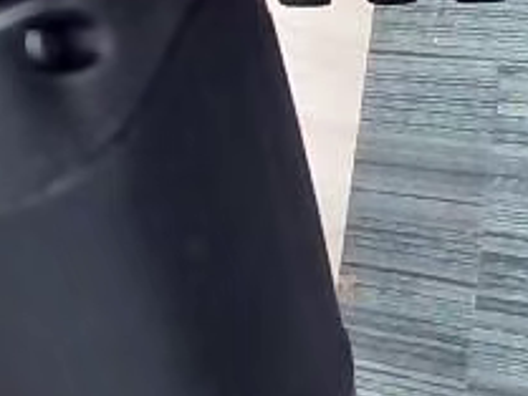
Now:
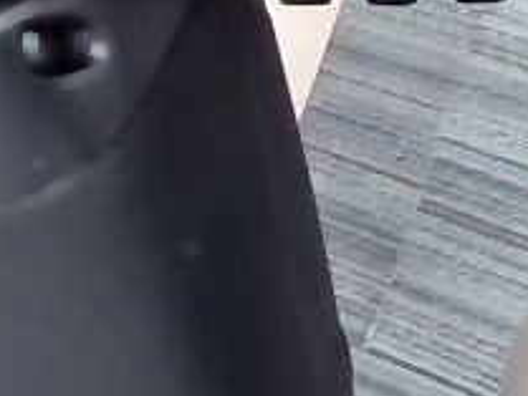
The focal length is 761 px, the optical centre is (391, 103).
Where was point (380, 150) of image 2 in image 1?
[426, 255]
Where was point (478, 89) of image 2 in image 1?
[511, 177]
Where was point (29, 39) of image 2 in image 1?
on the gripper
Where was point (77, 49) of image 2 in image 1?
on the gripper
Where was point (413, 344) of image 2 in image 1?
out of view
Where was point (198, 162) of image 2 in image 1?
on the gripper
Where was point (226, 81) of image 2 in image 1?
on the gripper
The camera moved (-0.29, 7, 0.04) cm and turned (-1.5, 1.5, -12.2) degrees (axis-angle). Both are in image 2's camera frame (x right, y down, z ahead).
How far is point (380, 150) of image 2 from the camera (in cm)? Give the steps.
In image 1: (426, 255)
Lens distortion: small
With the camera's turn undone = (426, 255) rotated by (1.5, -1.5, 12.2) degrees = (375, 236)
Shift in y = 236 − 150 = 86 px
Pixels from centre = 236 − 103 = 133 px
Depth = (focal length × move down − pixels from centre × move ahead) / shift = (761 × 7 − 133 × 0.04) / 86 = (5327 − 5.32) / 86 = 5321.68 / 86 = 61.9 cm
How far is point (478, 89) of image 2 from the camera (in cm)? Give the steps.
In image 1: (511, 177)
Lens distortion: small
With the camera's turn undone = (511, 177) rotated by (1.5, -1.5, 12.2) degrees = (474, 178)
Shift in y = 178 − 89 = 89 px
Pixels from centre = 178 − 103 = 75 px
Depth = (focal length × move down − pixels from centre × move ahead) / shift = (761 × 7 − 75 × 0.04) / 89 = (5327 − 3) / 89 = 5324 / 89 = 59.8 cm
